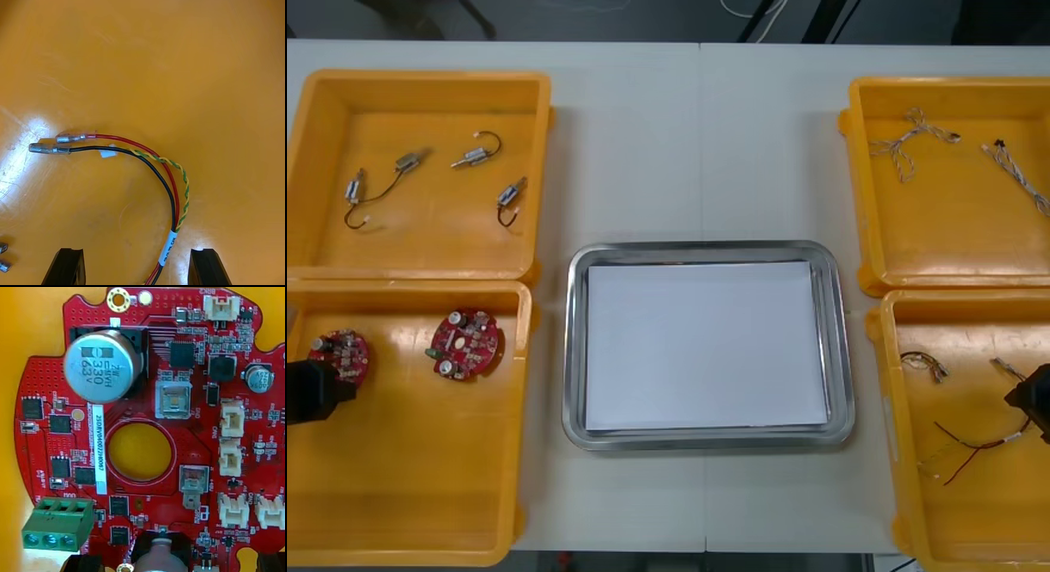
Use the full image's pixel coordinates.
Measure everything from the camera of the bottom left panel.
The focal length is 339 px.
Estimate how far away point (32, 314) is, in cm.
9.2
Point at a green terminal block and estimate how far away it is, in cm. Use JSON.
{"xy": [58, 525], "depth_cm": 9.2}
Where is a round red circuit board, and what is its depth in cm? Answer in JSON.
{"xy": [171, 439], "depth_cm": 9.5}
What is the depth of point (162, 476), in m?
0.099
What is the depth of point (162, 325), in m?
0.087
